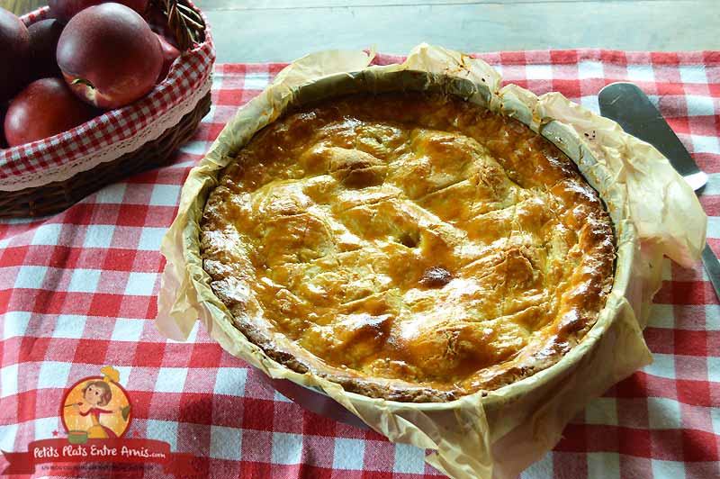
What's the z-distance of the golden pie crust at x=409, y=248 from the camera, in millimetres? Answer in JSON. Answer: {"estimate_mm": 596}
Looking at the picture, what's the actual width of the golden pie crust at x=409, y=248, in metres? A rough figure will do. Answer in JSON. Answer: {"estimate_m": 0.23}
